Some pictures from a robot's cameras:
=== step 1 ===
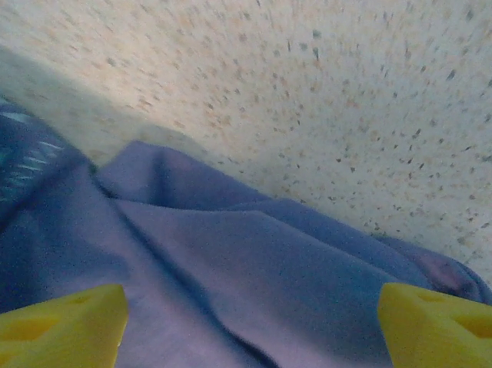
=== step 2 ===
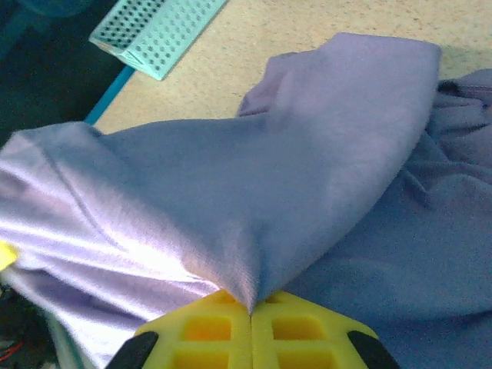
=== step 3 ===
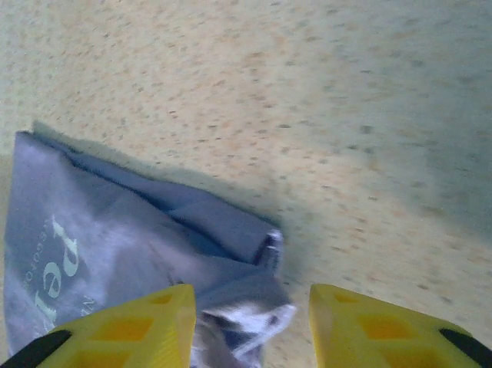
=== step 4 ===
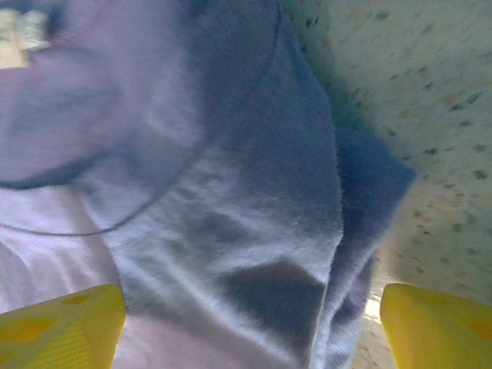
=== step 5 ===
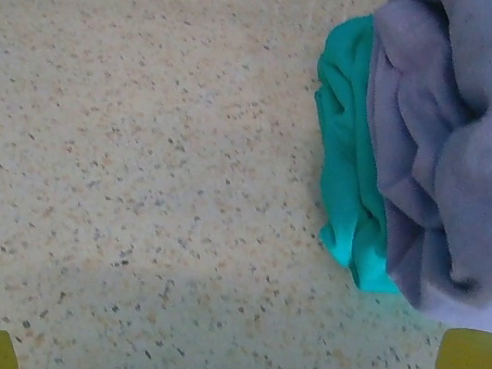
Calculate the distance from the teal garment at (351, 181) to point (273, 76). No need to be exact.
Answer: 4 in
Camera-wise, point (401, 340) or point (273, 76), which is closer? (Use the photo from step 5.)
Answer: I'd say point (401, 340).
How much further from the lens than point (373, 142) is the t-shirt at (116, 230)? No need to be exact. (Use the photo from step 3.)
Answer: Something like 2 in.
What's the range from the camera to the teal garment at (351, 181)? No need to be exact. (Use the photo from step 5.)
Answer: The teal garment at (351, 181) sits about 7 in away.
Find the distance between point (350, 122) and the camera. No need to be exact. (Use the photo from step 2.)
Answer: It's 8 in away.
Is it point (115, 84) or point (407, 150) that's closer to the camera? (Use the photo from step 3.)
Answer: Point (407, 150), by the look of it.
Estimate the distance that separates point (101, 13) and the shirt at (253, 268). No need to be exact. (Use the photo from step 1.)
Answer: It comes to 6 in.
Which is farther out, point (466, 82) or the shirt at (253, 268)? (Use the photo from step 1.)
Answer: Point (466, 82) is farther.
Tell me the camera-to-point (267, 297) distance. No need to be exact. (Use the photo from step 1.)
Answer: Point (267, 297) sits about 4 in away.
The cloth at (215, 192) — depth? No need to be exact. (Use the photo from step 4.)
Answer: About 3 in from the camera.
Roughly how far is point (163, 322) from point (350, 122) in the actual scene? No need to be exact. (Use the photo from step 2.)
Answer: Somewhere around 7 in.
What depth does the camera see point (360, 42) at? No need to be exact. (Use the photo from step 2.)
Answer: Approximately 10 in.
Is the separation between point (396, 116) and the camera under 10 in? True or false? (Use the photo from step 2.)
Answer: true
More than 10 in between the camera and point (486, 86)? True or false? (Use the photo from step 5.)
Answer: false
